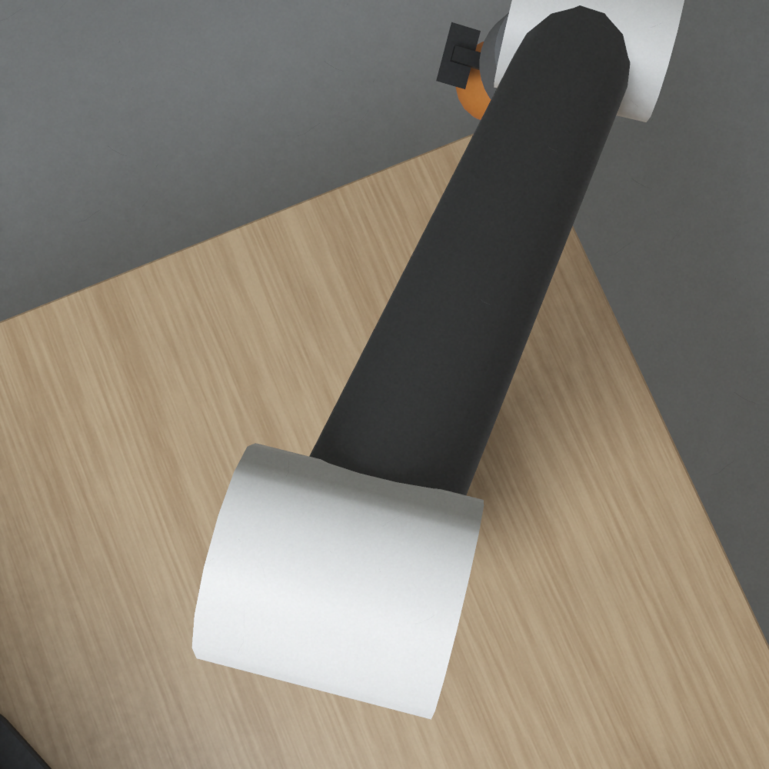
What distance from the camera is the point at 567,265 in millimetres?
1063

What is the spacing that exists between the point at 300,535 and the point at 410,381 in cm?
9.0

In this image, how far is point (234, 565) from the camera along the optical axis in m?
0.450

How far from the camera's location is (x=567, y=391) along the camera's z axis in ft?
3.418

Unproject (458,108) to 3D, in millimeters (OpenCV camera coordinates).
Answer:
(112, -415, 1987)

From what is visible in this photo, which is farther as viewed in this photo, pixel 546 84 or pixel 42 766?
pixel 42 766

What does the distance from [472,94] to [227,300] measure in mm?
263

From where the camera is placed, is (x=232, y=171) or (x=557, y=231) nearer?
(x=557, y=231)

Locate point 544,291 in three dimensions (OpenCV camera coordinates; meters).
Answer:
(0.072, -0.042, 0.595)

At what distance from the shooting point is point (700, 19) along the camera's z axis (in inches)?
79.20

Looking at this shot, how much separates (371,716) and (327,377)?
0.863 feet

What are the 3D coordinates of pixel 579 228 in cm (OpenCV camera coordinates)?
(28.7, -23.1, 194.7)

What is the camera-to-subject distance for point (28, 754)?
98.1 centimetres

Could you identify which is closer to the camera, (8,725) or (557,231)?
(557,231)

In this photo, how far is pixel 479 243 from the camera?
569mm

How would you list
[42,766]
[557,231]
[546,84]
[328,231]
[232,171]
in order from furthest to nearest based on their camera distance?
[232,171] → [328,231] → [42,766] → [546,84] → [557,231]

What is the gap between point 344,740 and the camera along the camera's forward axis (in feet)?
3.248

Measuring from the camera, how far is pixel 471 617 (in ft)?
3.305

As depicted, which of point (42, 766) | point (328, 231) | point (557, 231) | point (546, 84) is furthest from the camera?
point (328, 231)

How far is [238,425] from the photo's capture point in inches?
40.91

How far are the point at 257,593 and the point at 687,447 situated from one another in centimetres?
150.7

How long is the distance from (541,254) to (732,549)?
4.466 ft

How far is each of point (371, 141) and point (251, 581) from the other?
62.52 inches
